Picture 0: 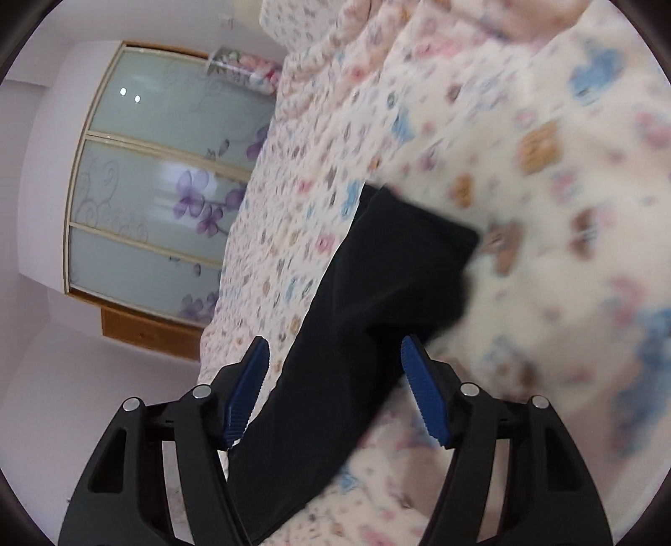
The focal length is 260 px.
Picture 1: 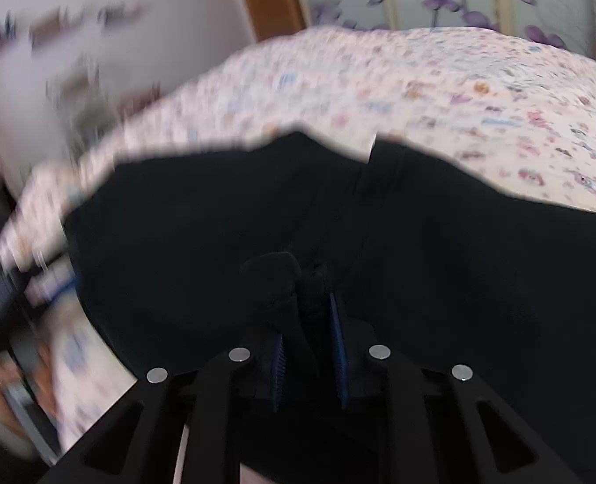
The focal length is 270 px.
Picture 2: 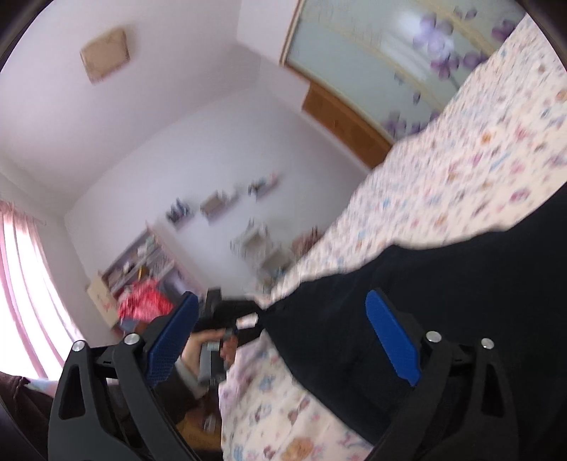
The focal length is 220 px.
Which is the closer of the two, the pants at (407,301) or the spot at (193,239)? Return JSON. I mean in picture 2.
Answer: {"result": "pants at (407,301)"}
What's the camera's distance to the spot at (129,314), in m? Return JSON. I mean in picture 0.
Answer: {"result_m": 2.000}
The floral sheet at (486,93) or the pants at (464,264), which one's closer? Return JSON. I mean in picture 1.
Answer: {"result": "pants"}
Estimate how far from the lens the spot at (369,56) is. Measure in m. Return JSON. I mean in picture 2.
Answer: {"result_m": 1.479}
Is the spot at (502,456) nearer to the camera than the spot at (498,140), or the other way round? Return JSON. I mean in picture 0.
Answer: {"result": "spot at (502,456)"}
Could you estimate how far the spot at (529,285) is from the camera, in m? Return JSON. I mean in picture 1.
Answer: {"result_m": 0.114}
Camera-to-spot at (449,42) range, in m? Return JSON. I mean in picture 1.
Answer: {"result_m": 0.616}
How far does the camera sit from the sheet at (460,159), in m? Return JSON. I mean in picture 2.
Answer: {"result_m": 0.324}
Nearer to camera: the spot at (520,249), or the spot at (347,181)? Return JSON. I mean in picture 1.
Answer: {"result": "spot at (520,249)"}
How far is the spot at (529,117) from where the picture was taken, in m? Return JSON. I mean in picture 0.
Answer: {"result_m": 0.091}
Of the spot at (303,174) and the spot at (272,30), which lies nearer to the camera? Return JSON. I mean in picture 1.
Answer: {"result": "spot at (303,174)"}
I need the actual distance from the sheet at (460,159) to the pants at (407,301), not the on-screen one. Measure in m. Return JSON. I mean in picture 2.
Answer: {"result_m": 0.351}
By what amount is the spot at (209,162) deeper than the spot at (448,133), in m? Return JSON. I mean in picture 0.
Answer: {"result_m": 1.640}
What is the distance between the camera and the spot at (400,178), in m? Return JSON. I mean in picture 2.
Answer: {"result_m": 0.695}
